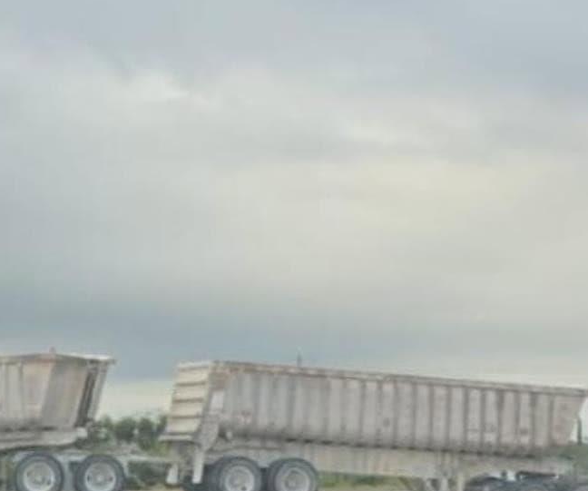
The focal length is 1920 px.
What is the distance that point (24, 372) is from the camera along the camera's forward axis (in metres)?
41.2

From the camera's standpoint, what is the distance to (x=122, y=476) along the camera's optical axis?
136 ft

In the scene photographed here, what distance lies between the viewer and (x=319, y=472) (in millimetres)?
40058

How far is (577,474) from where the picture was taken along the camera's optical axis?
39.7 m

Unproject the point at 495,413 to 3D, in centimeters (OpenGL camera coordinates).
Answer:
(417, -347, -3974)

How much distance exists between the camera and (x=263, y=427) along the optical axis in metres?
39.5

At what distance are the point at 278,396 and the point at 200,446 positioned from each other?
1887 millimetres

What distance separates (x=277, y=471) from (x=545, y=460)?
5.61 meters

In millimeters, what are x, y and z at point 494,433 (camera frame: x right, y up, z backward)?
(4135, -3884, -39733)

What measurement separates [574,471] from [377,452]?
412 centimetres

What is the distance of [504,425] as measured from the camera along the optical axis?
39771 mm

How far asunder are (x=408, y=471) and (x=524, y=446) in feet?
8.00

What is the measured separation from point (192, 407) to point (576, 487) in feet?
26.2

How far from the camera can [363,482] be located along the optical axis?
225 feet

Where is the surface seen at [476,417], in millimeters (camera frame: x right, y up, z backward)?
(3785, -3552, -39793)

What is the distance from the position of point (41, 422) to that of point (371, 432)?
7.15 metres

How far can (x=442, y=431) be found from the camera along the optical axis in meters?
39.9

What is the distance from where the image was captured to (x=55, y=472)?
41163 mm
